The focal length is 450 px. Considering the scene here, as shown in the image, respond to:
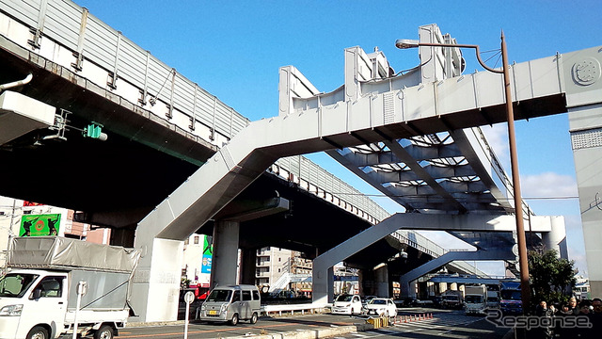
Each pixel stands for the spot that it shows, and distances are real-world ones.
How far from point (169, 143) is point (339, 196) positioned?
22.5 meters

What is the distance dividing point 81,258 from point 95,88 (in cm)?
725

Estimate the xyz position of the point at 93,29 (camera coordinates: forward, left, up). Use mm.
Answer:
(17656, 8139, 5481)

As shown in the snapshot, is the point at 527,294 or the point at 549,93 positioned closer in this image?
the point at 527,294

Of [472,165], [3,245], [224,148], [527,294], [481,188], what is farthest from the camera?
[3,245]

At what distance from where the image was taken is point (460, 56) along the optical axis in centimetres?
2314

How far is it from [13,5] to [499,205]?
37.9 meters

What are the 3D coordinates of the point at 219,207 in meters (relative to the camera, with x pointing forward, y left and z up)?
(25.22, 4.56, -2.14)

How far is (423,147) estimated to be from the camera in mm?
28266

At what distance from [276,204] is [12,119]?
2068cm

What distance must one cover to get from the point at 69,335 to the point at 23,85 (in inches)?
360

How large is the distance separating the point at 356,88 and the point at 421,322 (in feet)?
64.1

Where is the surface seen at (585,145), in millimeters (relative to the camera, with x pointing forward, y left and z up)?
(14812, -9368, 790)

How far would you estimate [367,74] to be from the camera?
877 inches

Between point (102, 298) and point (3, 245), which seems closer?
point (102, 298)

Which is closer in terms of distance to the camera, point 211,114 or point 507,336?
point 507,336

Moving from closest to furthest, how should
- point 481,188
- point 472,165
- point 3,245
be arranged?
point 472,165
point 481,188
point 3,245

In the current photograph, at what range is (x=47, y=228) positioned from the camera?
75.9 m

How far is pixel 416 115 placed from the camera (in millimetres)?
18516

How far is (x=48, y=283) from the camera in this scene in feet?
40.1

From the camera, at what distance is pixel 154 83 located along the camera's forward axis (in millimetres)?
20641

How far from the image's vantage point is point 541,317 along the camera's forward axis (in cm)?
1273

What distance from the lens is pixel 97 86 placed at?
17719mm
